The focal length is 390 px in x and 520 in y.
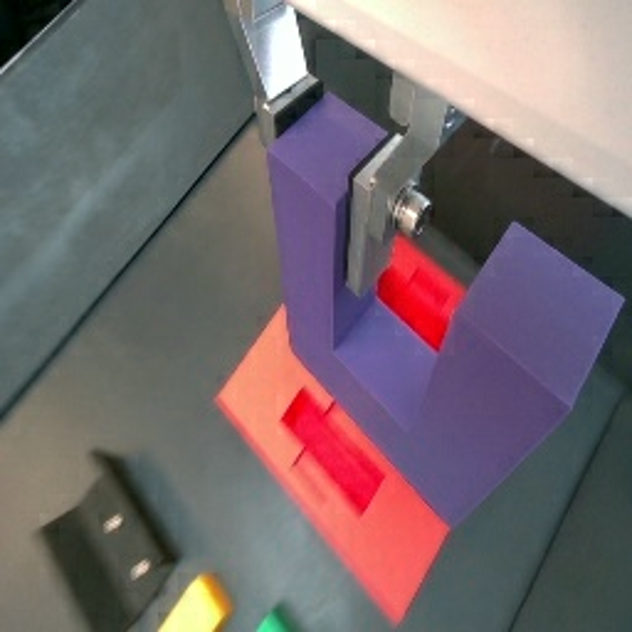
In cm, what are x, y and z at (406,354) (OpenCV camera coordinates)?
(4.2, 1.3, 16.9)

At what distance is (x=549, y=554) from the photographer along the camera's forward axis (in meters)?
0.36

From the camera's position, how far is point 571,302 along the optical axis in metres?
0.10

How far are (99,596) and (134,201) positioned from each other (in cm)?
35.5

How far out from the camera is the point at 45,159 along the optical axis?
1.539 feet

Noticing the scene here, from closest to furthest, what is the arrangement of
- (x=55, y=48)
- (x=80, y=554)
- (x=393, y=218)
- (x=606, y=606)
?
(x=393, y=218), (x=606, y=606), (x=80, y=554), (x=55, y=48)

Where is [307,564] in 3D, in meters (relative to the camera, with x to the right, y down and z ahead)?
(-0.002, 0.191, 0.393)

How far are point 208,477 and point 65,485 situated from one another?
17.4 cm

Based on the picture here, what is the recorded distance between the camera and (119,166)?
50.5 centimetres

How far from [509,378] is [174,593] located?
16.24 inches

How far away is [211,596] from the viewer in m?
0.36

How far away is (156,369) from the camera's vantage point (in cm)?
47.6

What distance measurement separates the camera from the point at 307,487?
0.36 metres

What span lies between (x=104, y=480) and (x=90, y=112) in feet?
1.12

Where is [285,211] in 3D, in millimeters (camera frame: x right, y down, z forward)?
(-9, -28, 139)

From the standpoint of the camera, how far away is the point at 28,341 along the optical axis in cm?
48.0

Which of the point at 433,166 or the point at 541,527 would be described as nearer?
the point at 541,527

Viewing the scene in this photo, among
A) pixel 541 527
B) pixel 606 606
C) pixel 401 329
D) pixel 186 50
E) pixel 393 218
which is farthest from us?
pixel 186 50

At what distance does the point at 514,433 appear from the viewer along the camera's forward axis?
0.354ft

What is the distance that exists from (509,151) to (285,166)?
32.9 centimetres

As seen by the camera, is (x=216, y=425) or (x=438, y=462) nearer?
(x=438, y=462)

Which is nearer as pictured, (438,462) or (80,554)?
(438,462)

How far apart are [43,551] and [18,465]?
11.3 cm
